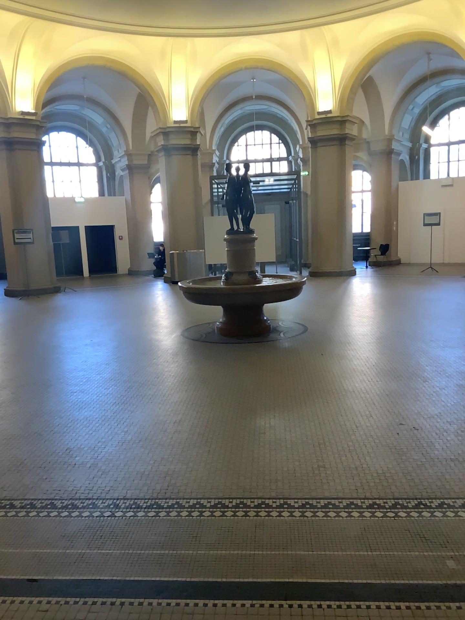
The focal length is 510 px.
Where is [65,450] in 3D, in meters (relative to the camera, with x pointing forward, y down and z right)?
(3.73, 1.07, -1.21)

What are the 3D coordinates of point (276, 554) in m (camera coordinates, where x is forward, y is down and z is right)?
(2.45, 1.20, 0.21)

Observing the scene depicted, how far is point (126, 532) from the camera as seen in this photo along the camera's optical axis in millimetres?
2676

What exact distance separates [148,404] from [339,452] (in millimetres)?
1896

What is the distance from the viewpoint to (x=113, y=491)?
3113mm

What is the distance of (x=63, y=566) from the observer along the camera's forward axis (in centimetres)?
242

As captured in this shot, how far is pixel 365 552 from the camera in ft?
8.00

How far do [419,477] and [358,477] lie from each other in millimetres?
359

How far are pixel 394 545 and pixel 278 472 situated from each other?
3.07 ft

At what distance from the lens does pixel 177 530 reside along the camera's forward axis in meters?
2.69

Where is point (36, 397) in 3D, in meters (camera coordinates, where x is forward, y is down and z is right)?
(4.90, 0.90, -1.86)

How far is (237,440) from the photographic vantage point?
3.81 m

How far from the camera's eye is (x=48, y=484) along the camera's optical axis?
324 cm

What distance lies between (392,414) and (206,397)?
169 cm

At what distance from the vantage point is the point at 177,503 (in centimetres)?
295

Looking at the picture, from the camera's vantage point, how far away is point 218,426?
4121 millimetres
